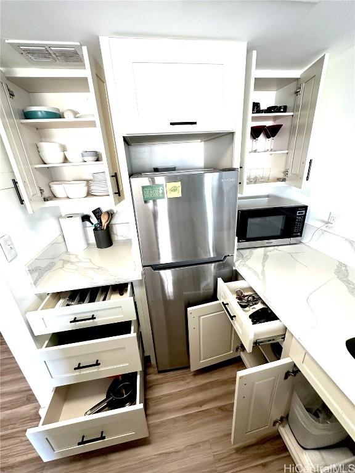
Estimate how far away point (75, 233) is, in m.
1.521
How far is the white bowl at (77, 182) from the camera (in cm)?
126.0
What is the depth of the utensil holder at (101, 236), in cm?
157.7
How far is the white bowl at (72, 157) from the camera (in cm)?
125.8
